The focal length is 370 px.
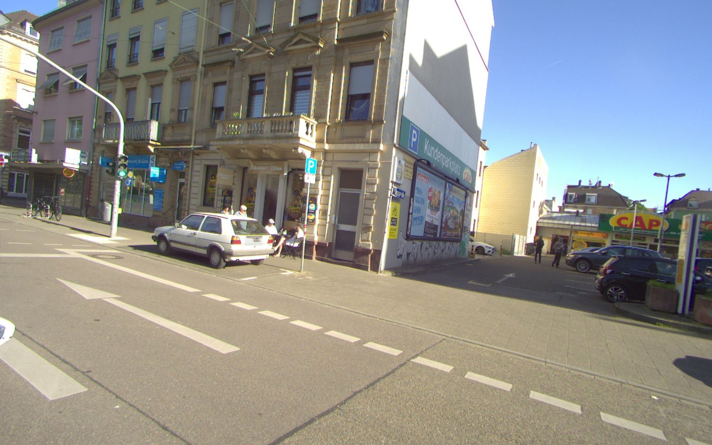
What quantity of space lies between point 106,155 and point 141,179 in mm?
3597

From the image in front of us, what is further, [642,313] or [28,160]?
[28,160]

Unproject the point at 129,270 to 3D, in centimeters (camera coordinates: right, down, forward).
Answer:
(-521, 84, 835)

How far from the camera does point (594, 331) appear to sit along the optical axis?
290 inches

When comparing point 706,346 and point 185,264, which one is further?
point 185,264

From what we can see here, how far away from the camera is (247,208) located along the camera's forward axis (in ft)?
51.5

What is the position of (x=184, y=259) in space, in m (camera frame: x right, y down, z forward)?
(-5.14, 0.78, 10.87)

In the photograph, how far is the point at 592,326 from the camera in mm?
7819

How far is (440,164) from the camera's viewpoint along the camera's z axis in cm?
1617

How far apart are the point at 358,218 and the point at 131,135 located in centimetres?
1387

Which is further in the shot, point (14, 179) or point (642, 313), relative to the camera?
point (14, 179)

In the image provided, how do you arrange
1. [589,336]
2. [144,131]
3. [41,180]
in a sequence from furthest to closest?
[41,180] > [144,131] > [589,336]

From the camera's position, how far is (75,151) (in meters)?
21.4

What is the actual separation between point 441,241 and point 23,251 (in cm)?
1475

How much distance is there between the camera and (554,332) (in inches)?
278

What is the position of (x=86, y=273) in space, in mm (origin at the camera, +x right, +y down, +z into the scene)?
(-5552, 806, 7493)

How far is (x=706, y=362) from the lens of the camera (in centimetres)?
618

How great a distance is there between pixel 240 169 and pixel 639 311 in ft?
47.5

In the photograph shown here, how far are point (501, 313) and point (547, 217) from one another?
5071 cm

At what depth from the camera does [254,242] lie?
10295 millimetres

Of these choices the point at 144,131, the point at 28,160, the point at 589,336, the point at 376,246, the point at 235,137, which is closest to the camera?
the point at 589,336

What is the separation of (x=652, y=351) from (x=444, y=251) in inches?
459

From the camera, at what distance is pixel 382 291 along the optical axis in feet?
30.7
